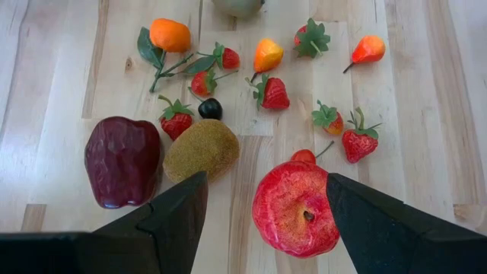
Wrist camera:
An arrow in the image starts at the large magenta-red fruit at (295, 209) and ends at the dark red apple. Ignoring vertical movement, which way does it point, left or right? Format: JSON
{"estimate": "left"}

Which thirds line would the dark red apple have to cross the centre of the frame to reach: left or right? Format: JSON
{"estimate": "right"}

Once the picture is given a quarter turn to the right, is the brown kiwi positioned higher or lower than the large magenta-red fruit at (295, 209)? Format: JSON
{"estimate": "higher"}

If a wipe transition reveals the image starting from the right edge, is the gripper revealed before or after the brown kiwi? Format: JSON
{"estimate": "before"}

